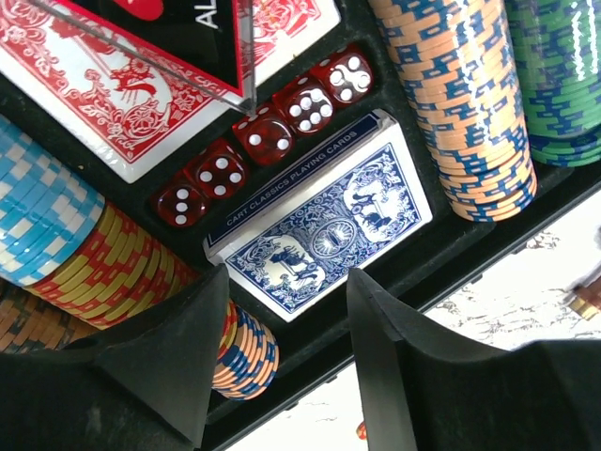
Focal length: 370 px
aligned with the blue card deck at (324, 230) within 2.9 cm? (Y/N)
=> Y.
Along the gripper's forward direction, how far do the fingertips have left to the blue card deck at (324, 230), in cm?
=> About 1.7 cm along the axis.
